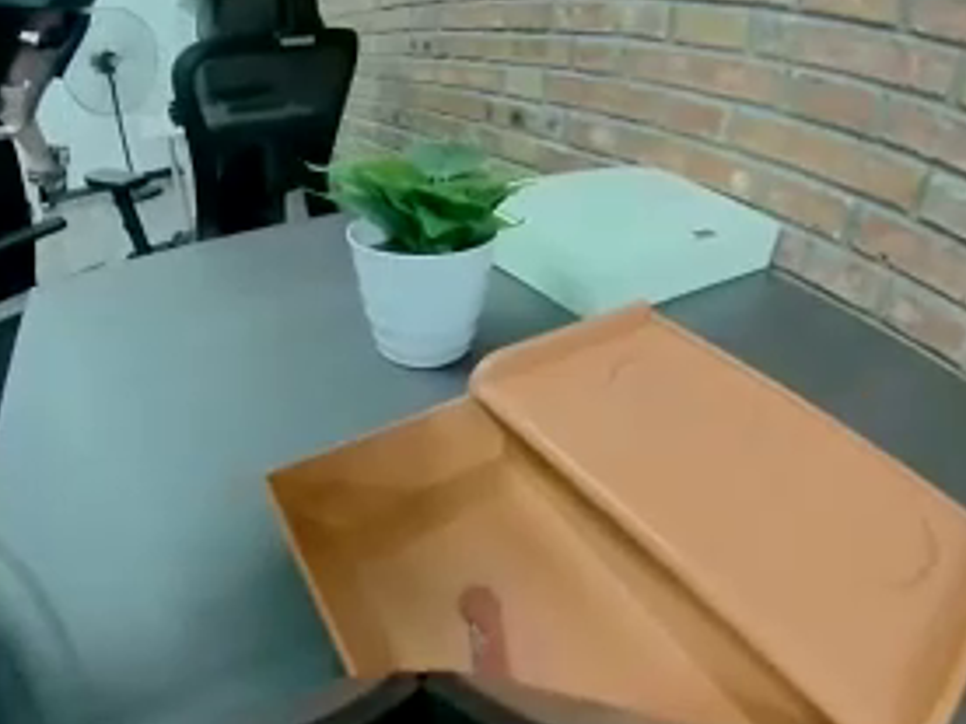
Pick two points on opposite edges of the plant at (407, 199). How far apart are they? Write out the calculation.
Actual size ≈ 12.7 cm
Opposite edges: (334, 199), (505, 199)
Size in the image = 505 - 334 = 171 px
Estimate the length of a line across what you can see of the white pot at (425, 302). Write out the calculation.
Actual size ≈ 9.0 cm
Opposite edges: (363, 290), (480, 310)
Size in the image = sqrt((480 - 363)^2 + (310 - 290)^2) = 119 px
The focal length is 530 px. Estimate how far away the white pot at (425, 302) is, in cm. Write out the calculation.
Depth = focal length * actual size / size in the image = 530 * 9.0 / 119 = 40.1 cm
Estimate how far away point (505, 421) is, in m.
0.276
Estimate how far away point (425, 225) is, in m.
0.331
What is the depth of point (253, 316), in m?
0.500
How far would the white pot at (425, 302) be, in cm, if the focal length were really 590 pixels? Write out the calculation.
Depth = focal length * actual size / size in the image = 590 * 9.0 / 119 = 44.6 cm
